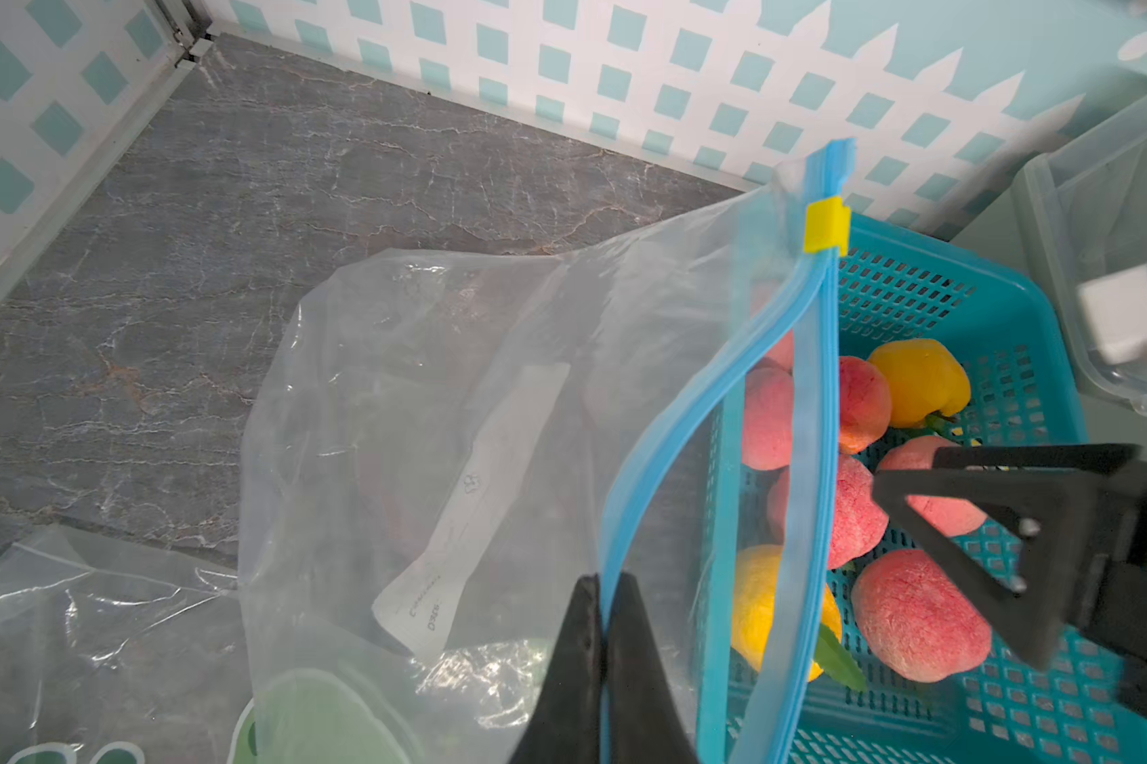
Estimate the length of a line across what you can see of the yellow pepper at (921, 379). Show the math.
Real size ~ 5.8 cm
Opposite edges: (909, 339), (932, 412)
Apparent size = sqrt((932 - 909)**2 + (412 - 339)**2) = 77 px
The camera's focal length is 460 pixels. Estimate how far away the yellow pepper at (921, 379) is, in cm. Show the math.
Distance from the camera = focal length * real size / apparent size = 460 * 5.8 / 77 = 34.6 cm
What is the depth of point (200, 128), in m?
0.38
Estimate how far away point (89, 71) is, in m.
0.39
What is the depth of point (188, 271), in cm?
33.5
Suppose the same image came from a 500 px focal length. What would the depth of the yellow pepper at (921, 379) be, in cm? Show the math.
Distance from the camera = focal length * real size / apparent size = 500 * 5.8 / 77 = 37.7 cm
